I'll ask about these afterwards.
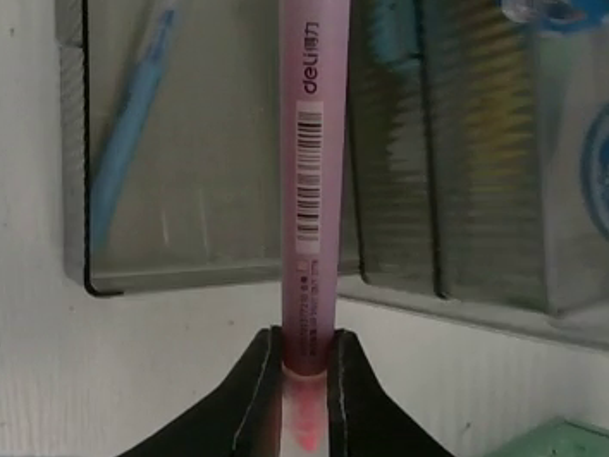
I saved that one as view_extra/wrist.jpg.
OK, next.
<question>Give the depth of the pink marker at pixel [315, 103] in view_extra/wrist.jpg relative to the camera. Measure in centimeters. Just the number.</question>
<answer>11.9</answer>
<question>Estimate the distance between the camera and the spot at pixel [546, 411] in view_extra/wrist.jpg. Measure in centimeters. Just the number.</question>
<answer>41.7</answer>
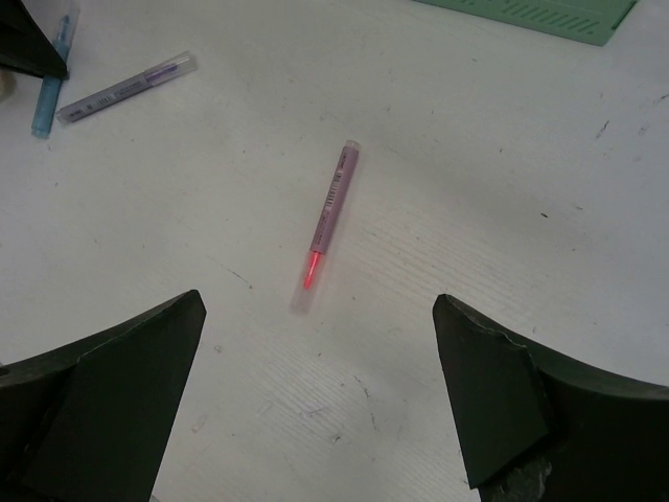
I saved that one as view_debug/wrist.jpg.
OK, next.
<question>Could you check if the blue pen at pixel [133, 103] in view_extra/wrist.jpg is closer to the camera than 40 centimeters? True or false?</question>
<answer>true</answer>
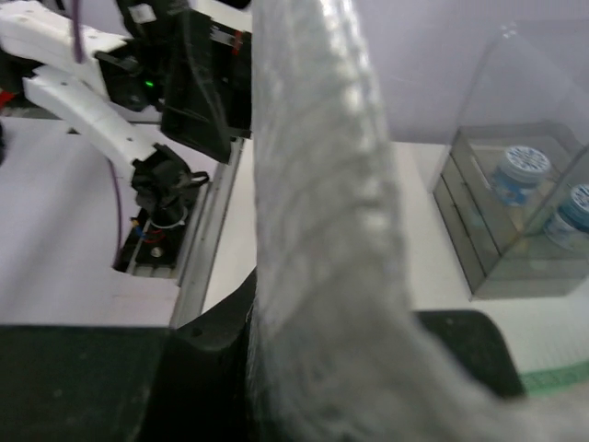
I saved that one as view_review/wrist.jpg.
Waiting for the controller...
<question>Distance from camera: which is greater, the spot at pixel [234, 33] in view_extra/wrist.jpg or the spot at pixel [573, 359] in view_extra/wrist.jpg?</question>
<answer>spot at pixel [573, 359] in view_extra/wrist.jpg</answer>
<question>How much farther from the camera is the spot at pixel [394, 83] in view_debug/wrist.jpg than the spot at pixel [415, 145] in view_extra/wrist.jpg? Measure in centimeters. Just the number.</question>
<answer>5.2</answer>
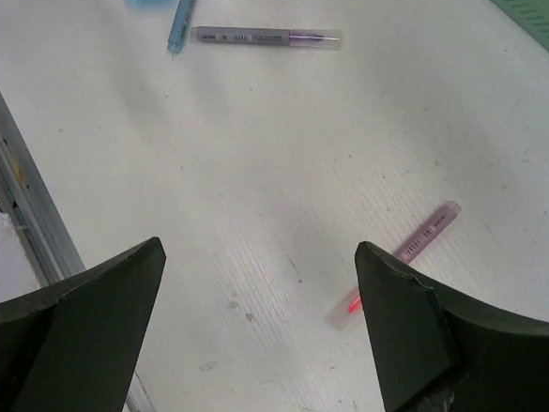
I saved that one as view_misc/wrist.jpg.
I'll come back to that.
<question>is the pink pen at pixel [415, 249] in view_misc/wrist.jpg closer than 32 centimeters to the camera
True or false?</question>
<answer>true</answer>
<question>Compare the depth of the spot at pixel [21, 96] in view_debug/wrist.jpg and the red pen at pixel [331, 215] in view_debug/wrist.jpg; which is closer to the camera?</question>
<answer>red pen at pixel [331, 215] in view_debug/wrist.jpg</answer>
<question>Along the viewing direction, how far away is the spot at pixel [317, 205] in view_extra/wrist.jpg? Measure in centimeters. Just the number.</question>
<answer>12.6</answer>
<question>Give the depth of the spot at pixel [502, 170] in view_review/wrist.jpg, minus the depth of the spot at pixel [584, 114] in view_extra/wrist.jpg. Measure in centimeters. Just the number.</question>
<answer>27.4</answer>
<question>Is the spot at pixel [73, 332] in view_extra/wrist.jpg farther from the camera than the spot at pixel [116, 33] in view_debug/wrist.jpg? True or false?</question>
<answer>false</answer>
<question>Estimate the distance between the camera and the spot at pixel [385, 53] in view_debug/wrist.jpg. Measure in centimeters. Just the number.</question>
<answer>29.6</answer>
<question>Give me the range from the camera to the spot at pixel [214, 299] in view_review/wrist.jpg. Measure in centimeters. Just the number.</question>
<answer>55.9</answer>
